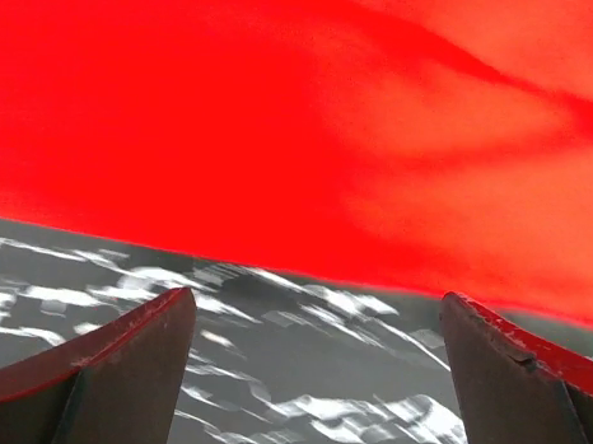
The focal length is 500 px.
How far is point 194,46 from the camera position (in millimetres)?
219

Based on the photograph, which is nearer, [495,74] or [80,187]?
[495,74]

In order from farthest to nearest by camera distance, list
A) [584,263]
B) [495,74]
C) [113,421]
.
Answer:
[584,263], [495,74], [113,421]

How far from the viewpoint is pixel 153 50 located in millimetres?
221

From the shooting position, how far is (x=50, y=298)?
0.27m

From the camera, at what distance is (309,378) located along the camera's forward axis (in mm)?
264

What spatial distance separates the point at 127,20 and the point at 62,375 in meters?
0.18

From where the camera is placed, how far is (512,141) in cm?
21.4

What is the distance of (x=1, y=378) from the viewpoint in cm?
8.4

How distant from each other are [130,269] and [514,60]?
0.670ft

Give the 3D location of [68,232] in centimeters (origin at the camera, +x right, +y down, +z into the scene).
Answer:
(-11.4, 0.5, 25.3)

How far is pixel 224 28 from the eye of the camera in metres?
0.21

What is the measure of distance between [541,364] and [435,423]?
0.647 ft

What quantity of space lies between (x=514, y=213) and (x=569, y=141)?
3.8cm

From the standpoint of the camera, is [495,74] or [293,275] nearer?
[495,74]

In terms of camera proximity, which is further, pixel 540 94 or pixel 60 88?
pixel 60 88

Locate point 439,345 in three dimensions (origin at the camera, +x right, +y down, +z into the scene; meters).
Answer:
(0.074, 0.064, 0.249)

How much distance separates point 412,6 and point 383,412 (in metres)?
0.20

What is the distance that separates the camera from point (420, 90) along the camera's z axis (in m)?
0.21

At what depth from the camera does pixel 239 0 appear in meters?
0.21

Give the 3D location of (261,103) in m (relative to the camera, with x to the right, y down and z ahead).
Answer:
(-0.015, -0.052, 0.222)

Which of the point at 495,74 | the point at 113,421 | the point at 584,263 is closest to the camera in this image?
the point at 113,421

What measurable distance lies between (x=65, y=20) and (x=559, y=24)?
20.8cm
